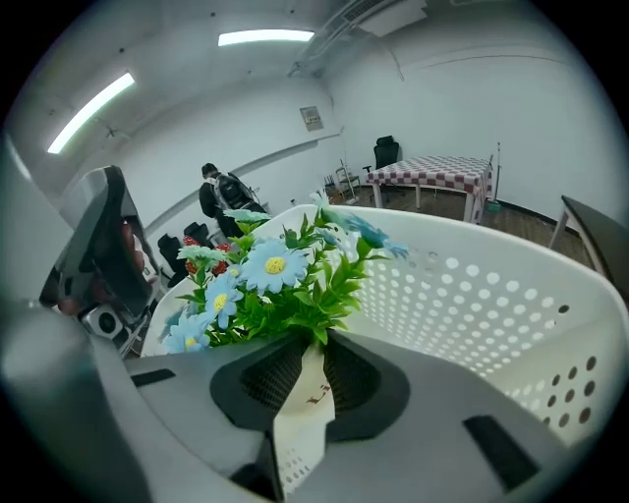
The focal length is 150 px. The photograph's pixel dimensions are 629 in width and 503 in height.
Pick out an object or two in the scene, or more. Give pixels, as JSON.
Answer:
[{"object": "daisies", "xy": [264, 279]}, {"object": "basket", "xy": [473, 294]}, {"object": "paper wrap", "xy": [303, 407]}]

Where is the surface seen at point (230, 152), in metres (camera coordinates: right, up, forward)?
(-1.566, 1.870, 2.179)

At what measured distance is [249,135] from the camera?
2.202 metres

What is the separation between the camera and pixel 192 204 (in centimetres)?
217.0

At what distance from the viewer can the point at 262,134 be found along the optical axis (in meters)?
2.316

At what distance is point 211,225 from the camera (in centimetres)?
245.9

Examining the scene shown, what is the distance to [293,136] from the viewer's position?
2.616 m

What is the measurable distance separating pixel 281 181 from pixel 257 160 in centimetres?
64.3

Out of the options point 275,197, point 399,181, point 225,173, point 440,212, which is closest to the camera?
point 399,181

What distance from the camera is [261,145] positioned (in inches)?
94.78

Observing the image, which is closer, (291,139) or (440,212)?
(440,212)

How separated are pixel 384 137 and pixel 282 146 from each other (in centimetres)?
206.8

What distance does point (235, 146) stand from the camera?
2.175 meters

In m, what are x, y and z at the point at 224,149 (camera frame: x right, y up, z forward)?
(-1.656, 1.904, 2.103)

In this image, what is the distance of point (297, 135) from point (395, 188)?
2.399 meters

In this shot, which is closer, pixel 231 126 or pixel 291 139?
pixel 231 126

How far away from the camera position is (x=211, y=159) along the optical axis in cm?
205.7

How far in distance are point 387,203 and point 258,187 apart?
252.3 centimetres
